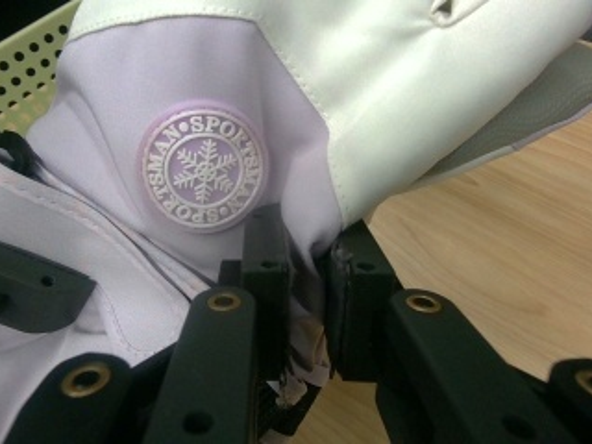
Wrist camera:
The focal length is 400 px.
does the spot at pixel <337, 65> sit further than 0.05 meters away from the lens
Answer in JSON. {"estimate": true}
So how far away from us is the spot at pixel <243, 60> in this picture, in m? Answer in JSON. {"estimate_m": 0.081}
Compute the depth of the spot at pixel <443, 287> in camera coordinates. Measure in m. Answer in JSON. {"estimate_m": 0.255}
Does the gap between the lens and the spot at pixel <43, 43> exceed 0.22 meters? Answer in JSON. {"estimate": true}
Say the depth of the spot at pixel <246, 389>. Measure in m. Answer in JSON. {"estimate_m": 0.050}
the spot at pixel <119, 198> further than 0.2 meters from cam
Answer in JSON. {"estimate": false}
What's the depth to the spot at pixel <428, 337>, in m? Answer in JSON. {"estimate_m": 0.063}
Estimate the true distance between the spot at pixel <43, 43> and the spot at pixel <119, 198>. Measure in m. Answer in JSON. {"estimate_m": 0.341}
